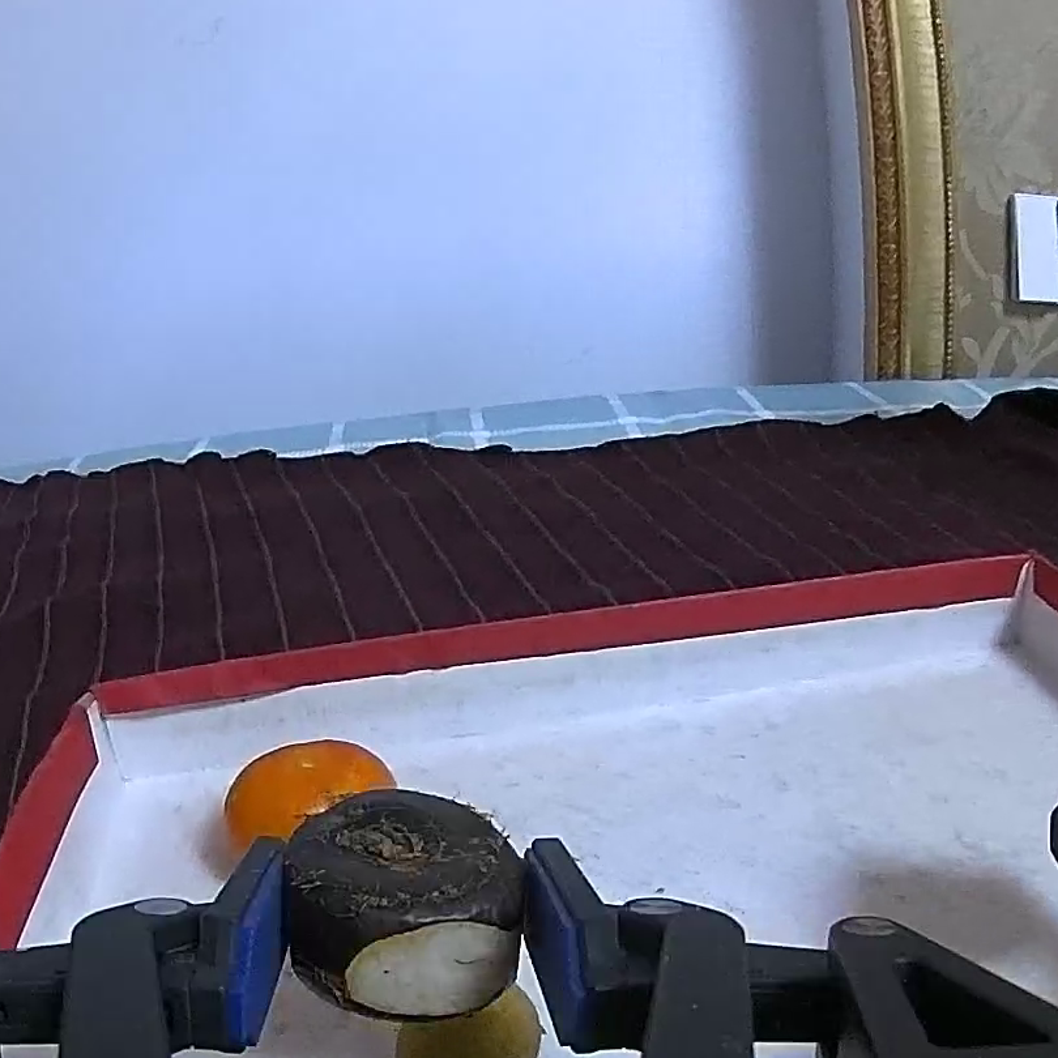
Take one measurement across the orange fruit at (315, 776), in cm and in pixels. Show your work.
Actual span ≈ 3.9 cm
Endpoints: (226, 821), (366, 751)
Span in the image = √((366 − 226)² + (821 − 751)²) = 157 px
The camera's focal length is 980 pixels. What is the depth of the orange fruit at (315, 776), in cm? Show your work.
Distance from the camera = focal length × actual span / span in the image = 980 × 3.9 / 157 = 24.3 cm
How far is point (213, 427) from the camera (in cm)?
91.7
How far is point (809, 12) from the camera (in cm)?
66.6
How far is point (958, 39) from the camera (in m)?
0.572
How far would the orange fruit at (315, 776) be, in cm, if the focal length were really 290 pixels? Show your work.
Distance from the camera = focal length × actual span / span in the image = 290 × 3.9 / 157 = 7.2 cm
